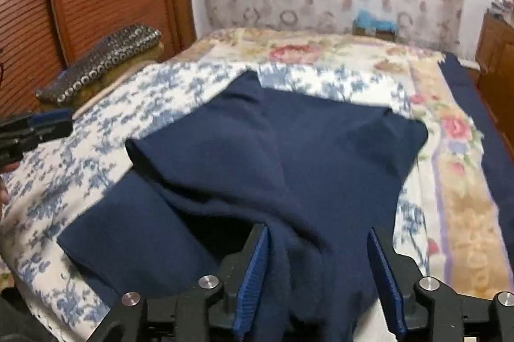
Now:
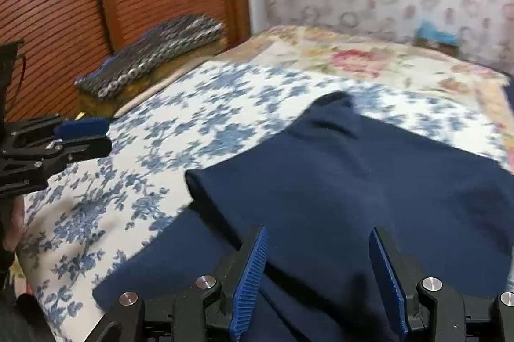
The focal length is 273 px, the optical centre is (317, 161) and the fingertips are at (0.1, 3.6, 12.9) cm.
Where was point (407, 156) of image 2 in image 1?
[306, 113]
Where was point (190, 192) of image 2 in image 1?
[130, 156]
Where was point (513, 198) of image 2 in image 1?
[400, 132]
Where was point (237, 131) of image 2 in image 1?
[169, 114]
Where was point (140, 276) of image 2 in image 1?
[92, 225]
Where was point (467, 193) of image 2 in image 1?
[357, 134]
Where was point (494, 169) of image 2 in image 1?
[386, 114]
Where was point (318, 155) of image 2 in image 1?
[229, 119]
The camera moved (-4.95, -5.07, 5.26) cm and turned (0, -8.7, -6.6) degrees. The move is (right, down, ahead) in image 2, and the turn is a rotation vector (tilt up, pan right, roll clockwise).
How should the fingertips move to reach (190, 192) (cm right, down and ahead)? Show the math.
Same point in image 1: (130, 156)
Lens distortion: too large to triangulate
Estimated depth ~ 20.4 cm
Right of the camera ~ -10.3 cm
Down from the camera ~ 2.5 cm
From the fingertips = (right, down, depth) - fingertips = (-10.3, 2.5, 20.4) - (0.1, 3.6, 12.9) = (-10.4, -1.1, 7.5) cm
Between the fingers? no
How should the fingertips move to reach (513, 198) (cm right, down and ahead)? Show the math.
Same point in image 1: (400, 132)
Lens distortion: too large to triangulate
Estimated depth ~ 19.6 cm
Right of the camera ~ 17.5 cm
Down from the camera ~ 3.2 cm
From the fingertips = (right, down, depth) - fingertips = (17.5, 3.2, 19.6) - (0.1, 3.6, 12.9) = (17.4, -0.4, 6.7) cm
Between the fingers? no
